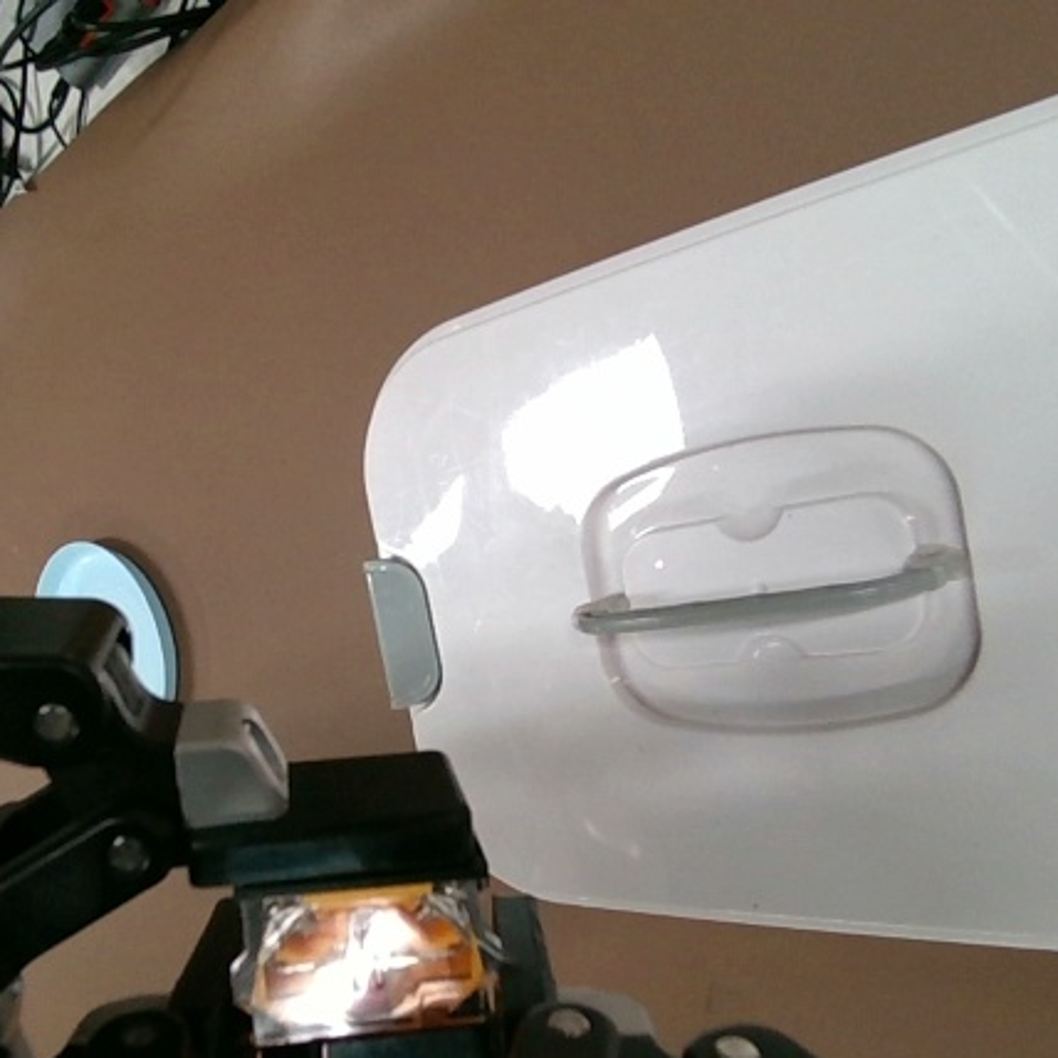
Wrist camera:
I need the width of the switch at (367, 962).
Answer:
2cm
